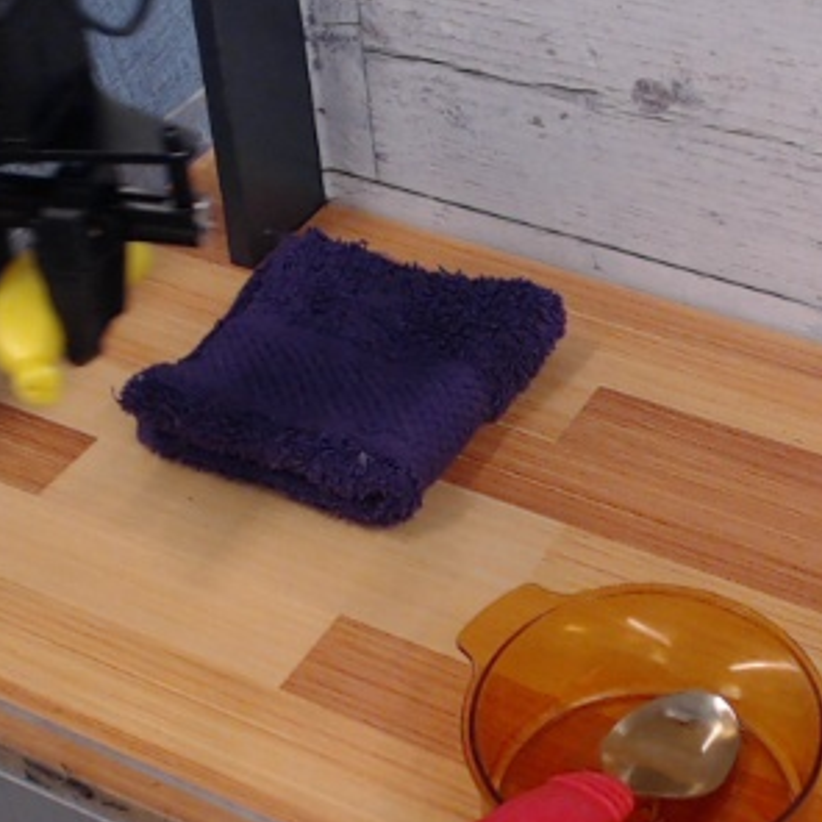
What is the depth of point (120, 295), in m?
0.463
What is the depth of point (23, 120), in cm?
40.5
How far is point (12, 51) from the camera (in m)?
0.392
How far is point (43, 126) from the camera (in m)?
0.414
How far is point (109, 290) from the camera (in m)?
0.462
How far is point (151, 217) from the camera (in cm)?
42.6
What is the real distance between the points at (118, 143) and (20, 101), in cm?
2.4
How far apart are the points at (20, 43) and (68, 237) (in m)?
0.048
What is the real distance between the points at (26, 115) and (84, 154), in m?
0.016
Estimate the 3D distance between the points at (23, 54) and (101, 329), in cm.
7.5
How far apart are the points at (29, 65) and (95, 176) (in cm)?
3.1
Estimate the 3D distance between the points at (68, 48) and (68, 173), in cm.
3.2
